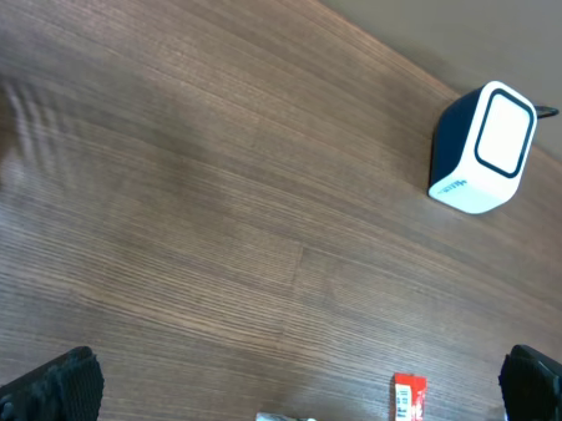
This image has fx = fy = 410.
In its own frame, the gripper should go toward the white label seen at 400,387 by 9.3 centimetres to the right and 23.6 centimetres down.
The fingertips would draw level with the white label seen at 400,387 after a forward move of 20.7 centimetres.
